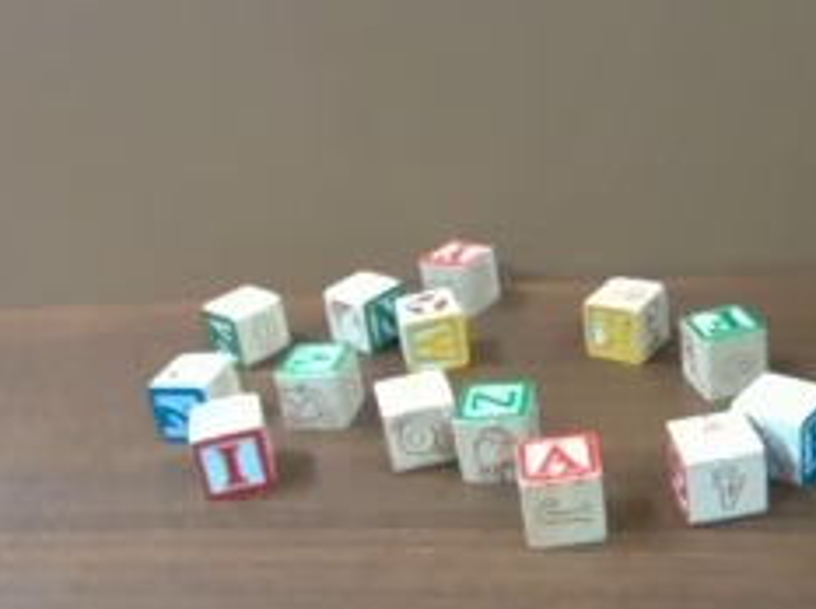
<question>What would you say the width of the plain whitish cube @ (723, 481) is?</question>
<answer>1.4 inches.</answer>
<question>What's the depth to the stray cube @ (411, 393)?</question>
<answer>18.9 inches.</answer>
<question>What distance is there between the green-faced cube @ (495, 411) and the plain whitish cube @ (723, 481)?</question>
<answer>3.8 inches.</answer>
